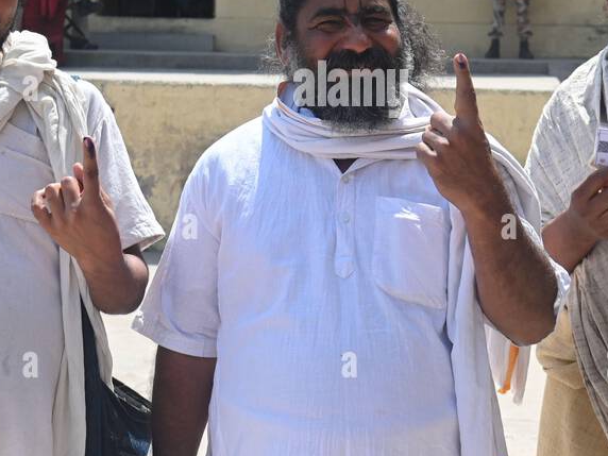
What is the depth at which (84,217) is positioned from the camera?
2.18m

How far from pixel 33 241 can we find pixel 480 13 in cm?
1171

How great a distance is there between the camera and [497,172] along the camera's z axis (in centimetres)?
203

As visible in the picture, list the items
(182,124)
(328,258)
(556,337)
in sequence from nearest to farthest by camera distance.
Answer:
(328,258)
(556,337)
(182,124)

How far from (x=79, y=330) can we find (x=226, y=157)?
45 cm

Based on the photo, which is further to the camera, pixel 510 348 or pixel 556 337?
pixel 556 337

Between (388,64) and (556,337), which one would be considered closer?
(388,64)

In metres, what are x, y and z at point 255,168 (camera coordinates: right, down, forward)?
(-0.09, -0.11, 2.22)

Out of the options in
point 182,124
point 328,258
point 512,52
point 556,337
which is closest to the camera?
point 328,258

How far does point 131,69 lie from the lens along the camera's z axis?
12.3 metres

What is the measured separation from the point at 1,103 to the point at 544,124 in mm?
1282

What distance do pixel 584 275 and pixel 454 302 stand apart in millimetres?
724

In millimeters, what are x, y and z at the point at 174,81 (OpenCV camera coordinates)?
(-908, -1034, 8536)

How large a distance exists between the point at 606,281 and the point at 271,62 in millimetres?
915

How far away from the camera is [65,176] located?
7.52 ft

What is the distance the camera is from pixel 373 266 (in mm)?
2109

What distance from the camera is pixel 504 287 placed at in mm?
2068

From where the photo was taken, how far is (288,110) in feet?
7.32

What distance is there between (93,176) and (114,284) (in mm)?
206

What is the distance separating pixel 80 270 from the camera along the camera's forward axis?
234 centimetres

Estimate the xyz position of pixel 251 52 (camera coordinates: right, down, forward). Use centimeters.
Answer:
(-59, -198, 1365)

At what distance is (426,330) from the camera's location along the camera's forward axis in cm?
211
